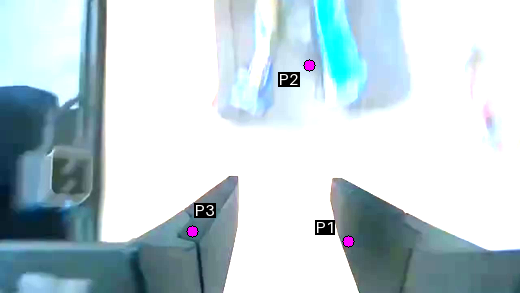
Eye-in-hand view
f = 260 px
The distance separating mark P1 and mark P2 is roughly 8.1 inches.
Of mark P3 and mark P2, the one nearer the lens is mark P3.
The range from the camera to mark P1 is 3.4 inches.
